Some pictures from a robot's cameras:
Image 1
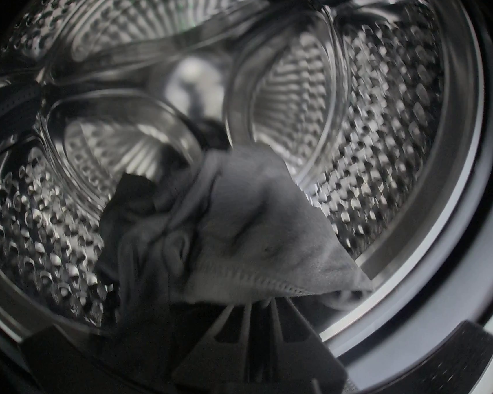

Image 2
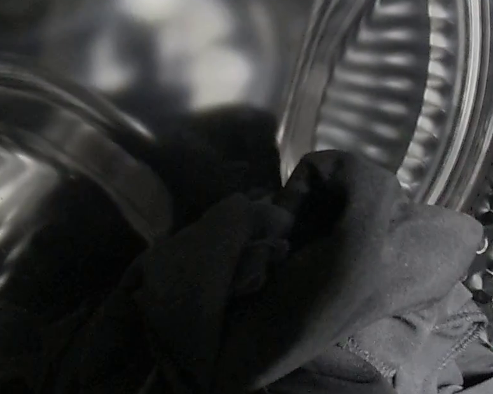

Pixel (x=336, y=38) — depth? Its depth is about 15.4 cm.
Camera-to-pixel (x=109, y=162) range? Looks like 13.8 cm.
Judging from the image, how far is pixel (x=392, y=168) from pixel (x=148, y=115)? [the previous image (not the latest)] roughly 31.2 cm
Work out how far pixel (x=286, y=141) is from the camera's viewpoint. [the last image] It's 16.3 cm away.
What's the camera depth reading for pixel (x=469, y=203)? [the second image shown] Maybe 24.3 cm.
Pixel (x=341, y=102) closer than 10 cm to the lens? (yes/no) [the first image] no
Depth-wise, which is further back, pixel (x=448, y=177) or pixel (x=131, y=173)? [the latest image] That's pixel (x=448, y=177).
